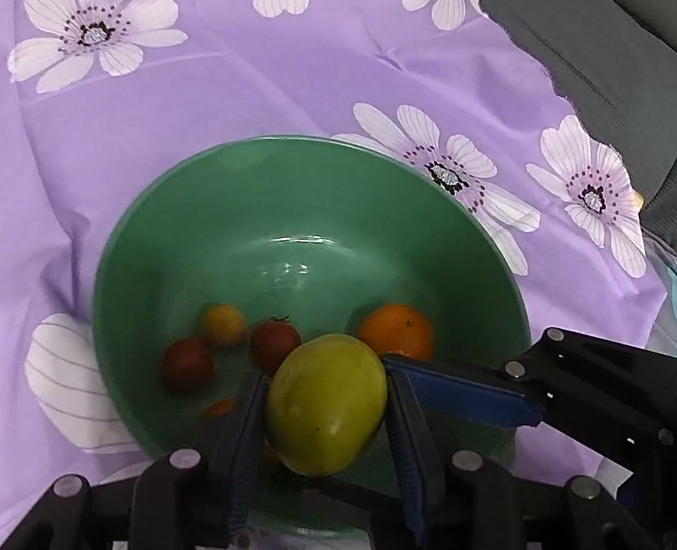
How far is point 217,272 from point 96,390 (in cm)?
10.2

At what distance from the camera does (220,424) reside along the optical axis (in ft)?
0.30

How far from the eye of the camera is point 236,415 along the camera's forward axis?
91 millimetres

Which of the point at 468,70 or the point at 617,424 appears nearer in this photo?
the point at 617,424

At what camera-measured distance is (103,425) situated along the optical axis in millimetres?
153

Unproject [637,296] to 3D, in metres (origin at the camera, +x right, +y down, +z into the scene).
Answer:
(0.379, 0.025, 0.404)

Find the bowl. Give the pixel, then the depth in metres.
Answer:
[148, 262], 0.183 metres

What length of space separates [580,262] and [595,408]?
35.7 centimetres

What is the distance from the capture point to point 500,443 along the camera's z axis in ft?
0.49

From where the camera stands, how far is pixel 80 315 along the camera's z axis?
0.19m

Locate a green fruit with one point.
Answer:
[326,404]

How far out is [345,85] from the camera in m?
0.45

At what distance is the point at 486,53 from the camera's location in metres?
0.51

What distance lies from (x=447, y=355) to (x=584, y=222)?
36.2 cm

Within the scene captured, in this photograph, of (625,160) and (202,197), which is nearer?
(202,197)

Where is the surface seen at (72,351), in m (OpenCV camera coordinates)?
(-0.129, 0.036, 0.161)

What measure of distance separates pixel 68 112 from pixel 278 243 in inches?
9.73

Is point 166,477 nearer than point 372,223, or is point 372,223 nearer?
point 166,477

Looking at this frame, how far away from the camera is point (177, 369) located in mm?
184
